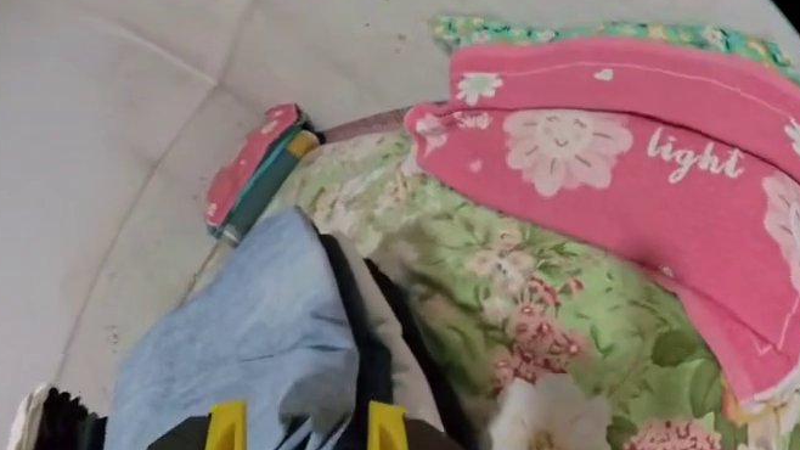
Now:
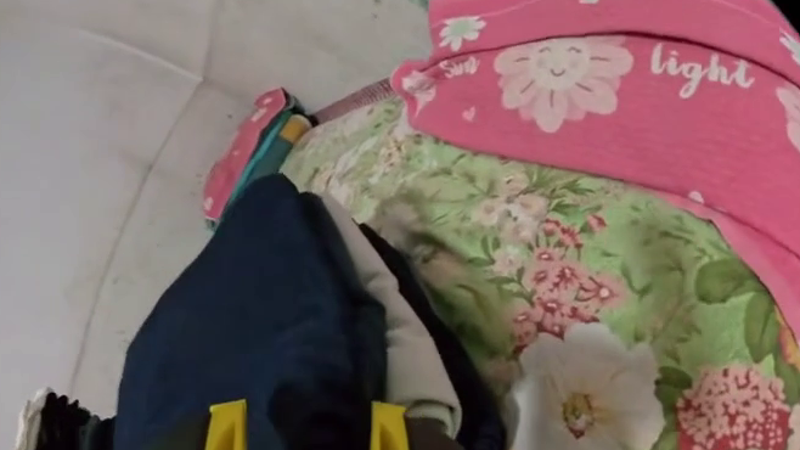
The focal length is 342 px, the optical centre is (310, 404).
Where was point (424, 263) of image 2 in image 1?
[421, 301]
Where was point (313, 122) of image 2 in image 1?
[321, 139]
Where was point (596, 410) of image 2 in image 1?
[556, 446]
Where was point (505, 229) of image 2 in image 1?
[495, 281]
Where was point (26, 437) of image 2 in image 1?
[27, 429]
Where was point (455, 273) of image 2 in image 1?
[447, 314]
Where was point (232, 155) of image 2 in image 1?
[239, 163]
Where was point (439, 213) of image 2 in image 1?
[438, 257]
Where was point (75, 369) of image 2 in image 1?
[63, 360]
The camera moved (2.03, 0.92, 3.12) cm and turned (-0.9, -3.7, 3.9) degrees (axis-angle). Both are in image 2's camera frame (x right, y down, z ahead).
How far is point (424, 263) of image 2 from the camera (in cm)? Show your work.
Match in image 1: (421, 301)
Lens distortion: too large to triangulate
Depth ≈ 25.7 cm
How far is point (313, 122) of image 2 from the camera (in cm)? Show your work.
Match in image 1: (321, 139)
Lens distortion: too large to triangulate
Depth ≈ 71.4 cm
